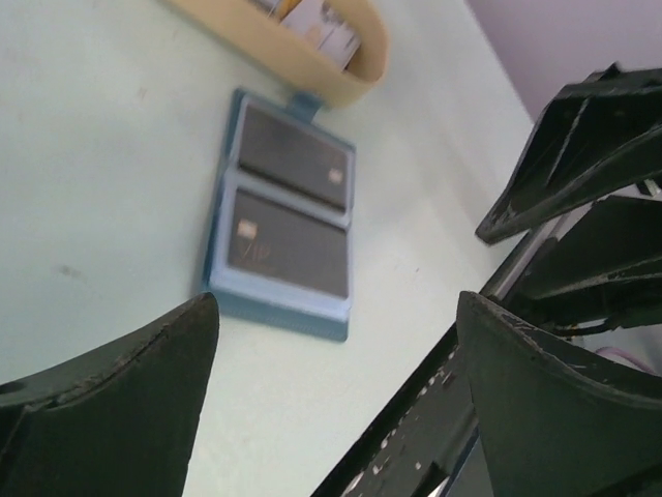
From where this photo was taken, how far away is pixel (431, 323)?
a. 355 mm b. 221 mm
a
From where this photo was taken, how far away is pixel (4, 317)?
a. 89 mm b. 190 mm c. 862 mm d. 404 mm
b
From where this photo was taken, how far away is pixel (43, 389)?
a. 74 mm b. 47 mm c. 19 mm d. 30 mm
a
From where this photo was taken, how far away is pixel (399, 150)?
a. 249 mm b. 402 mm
b
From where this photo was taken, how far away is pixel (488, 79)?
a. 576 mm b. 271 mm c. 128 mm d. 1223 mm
a
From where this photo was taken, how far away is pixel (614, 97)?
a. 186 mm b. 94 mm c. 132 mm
a
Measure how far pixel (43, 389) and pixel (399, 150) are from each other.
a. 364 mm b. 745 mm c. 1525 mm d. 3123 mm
a
